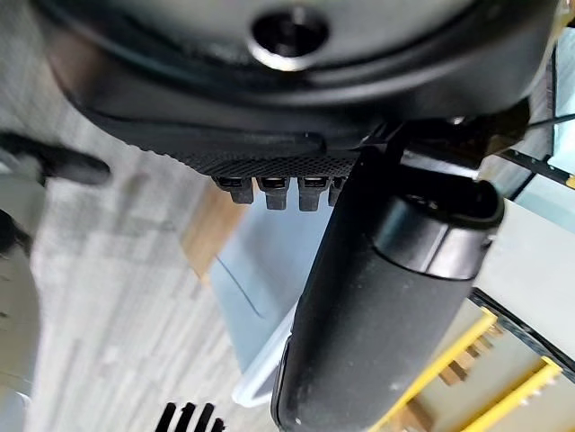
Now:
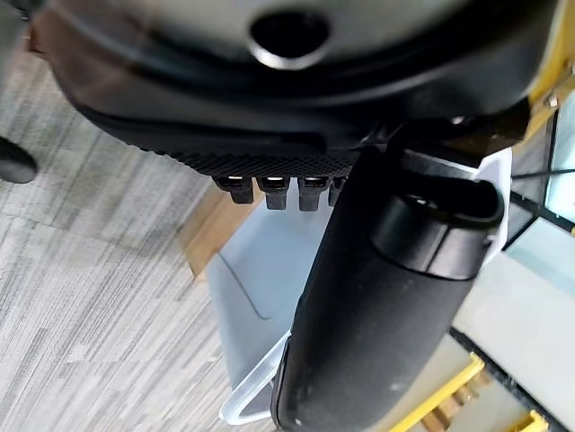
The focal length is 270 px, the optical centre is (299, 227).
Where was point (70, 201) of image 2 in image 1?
[74, 227]
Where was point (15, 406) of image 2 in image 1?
[65, 406]
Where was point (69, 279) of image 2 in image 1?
[89, 294]
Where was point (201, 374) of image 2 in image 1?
[226, 357]
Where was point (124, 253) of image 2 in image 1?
[133, 264]
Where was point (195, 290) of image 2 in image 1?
[205, 286]
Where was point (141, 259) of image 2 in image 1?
[150, 267]
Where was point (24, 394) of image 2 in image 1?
[71, 395]
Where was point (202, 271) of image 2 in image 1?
[204, 273]
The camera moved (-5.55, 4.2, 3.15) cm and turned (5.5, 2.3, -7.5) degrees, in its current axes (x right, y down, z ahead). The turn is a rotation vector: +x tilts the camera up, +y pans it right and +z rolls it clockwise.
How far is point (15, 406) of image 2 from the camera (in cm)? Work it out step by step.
Same point in image 1: (65, 406)
Lens distortion: too large to triangulate
Depth by eye ~ 74.7 cm
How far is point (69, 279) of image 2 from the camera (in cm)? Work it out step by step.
Same point in image 1: (89, 294)
Lens distortion: small
With the camera's turn undone = (89, 294) rotated by (-5.5, -2.3, 7.5) degrees = (56, 294)
Disparity in y = 294 - 279 = 15 px
Pixels from centre = 294 - 227 = 67 px
Depth = (focal length * move down - pixels from centre * move ahead) / disparity = (270 * 4.2 - 67 * 3.15) / 15 = (1134 - 211.05) / 15 = 922.95 / 15 = 61.5 cm
